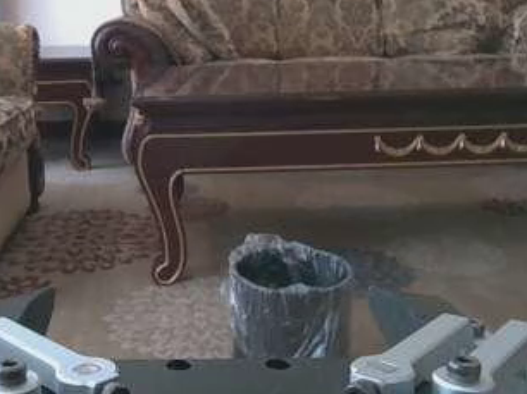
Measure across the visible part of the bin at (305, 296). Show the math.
Real size: about 21.4 cm
Endpoints: (226, 296), (350, 296)
Apparent size = 350 - 226 = 124 px
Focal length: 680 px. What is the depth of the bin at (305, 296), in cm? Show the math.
Depth = focal length * real size / apparent size = 680 * 21.4 / 124 = 117.4 cm
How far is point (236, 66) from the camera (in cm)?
238.4
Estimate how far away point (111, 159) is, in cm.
324.1
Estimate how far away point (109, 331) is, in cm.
154.5
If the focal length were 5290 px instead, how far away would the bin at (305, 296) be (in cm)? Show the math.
Depth = focal length * real size / apparent size = 5290 * 21.4 / 124 = 913.0 cm
